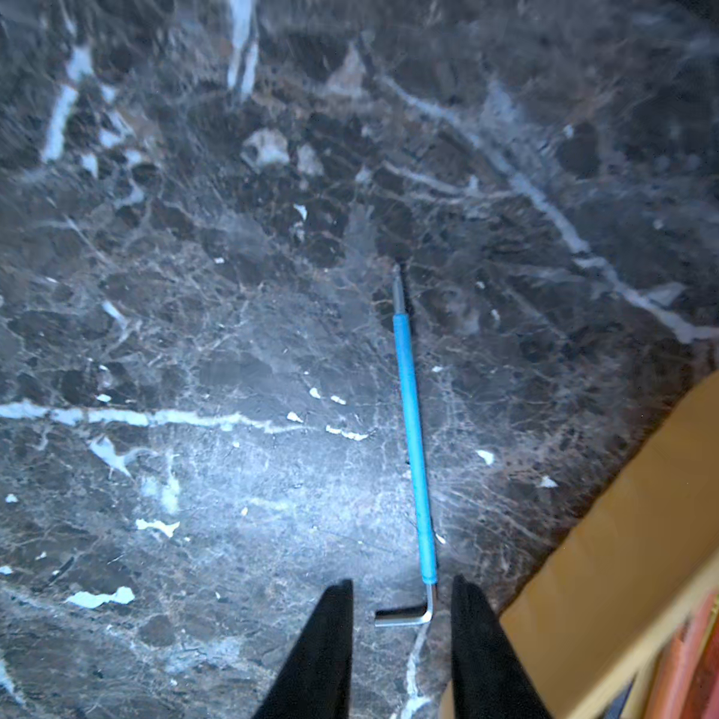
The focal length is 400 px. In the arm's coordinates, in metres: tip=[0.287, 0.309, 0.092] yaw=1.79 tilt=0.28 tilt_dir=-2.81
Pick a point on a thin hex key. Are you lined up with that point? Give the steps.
Thin hex key: at (412, 436)
Spot straight below the gripper: (405, 459)
Offset right in the image ≈ 0.002 m
Offset up in the image ≈ 0.011 m
Image right, in the arm's axes = (cos(yaw), sin(yaw)) = (cos(1.79), sin(1.79)) = (-0.217, 0.976)
Image up, in the arm's axes = (-sin(yaw), cos(yaw)) = (-0.976, -0.217)
Move = offset right * image right + offset up * image up = 0.002 * (-0.217, 0.976) + 0.011 * (-0.976, -0.217) = (-0.011, 0.000) m
Target = tip + move = (0.287, 0.309) + (-0.011, 0.000) = (0.276, 0.309) m
Length of the move = sqrt((-0.011)^2 + 0.000^2) = 0.011 m
Lined up (within 0.02 m)? 0.011 < 0.02, so yes
